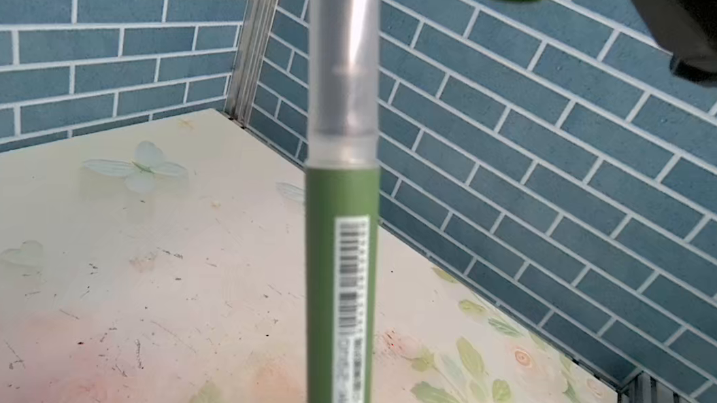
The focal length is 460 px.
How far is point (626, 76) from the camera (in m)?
0.522
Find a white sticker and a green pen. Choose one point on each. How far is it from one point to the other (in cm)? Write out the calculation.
White sticker: pixel (349, 227), depth ≈ 7.0 cm
Green pen: pixel (340, 121), depth ≈ 6.7 cm
Difference across the image ≈ 1.5 cm
Depth difference = 7.0 − 6.7 = 0.3 cm
Total distance = √(difference across the image² + depth difference²) = √(1.5² + 0.3²) = 1.5 cm
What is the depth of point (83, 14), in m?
0.514
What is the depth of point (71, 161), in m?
0.539
